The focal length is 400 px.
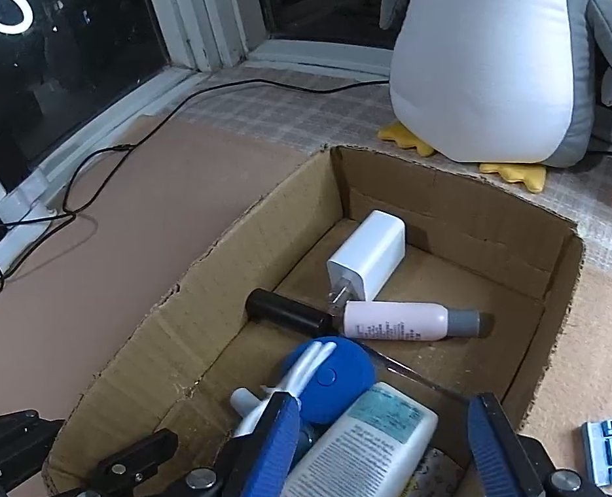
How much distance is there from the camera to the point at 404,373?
0.20m

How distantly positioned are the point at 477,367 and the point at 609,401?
0.08 m

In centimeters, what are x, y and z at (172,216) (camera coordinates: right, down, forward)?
(-11.9, -3.0, 34.6)

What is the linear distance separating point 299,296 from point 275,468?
16.3 centimetres

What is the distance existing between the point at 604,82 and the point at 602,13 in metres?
0.06

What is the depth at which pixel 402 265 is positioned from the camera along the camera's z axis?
0.819ft

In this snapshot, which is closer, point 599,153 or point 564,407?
point 564,407

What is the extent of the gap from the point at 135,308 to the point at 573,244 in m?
0.29

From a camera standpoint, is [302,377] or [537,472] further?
[302,377]

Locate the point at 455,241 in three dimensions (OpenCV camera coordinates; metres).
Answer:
(0.091, -0.005, 0.236)

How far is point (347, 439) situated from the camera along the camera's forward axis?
6.40 inches

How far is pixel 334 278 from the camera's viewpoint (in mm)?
226

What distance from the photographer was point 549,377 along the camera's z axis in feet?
0.60

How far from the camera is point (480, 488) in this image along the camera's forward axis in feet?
0.38

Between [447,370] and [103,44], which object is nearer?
[447,370]

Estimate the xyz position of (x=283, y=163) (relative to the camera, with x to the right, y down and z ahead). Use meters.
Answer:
(-0.022, -0.076, 0.359)

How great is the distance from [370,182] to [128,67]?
470 millimetres

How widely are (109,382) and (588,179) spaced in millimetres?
375

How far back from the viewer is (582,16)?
7.81 inches

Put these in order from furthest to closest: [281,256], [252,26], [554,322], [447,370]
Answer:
[252,26]
[281,256]
[447,370]
[554,322]

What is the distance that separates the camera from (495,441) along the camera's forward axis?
7.7 centimetres

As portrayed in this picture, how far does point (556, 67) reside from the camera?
0.22m

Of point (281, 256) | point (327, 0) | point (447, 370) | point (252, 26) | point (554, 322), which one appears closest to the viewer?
point (554, 322)
